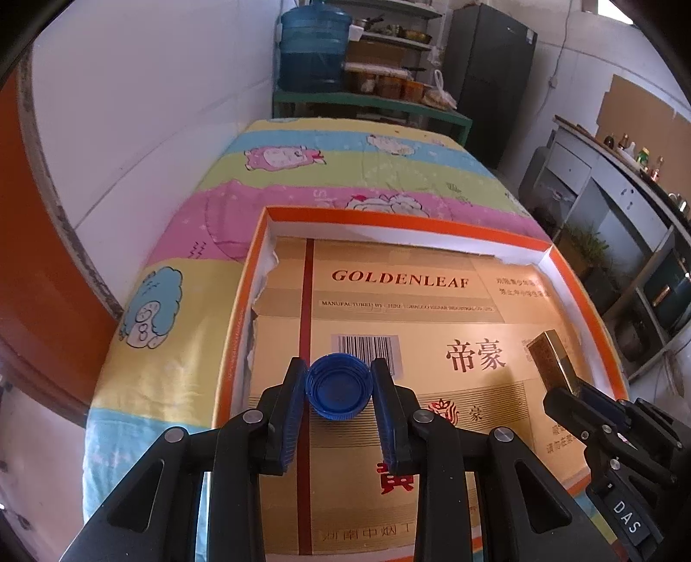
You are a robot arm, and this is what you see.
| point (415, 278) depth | 0.201 m |
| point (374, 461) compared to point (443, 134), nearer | point (374, 461) |
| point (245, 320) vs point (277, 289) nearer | point (245, 320) |
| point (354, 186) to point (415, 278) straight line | 0.152 m |
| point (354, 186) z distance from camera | 0.293 m |
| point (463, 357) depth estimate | 0.156 m |
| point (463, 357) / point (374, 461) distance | 0.086 m |
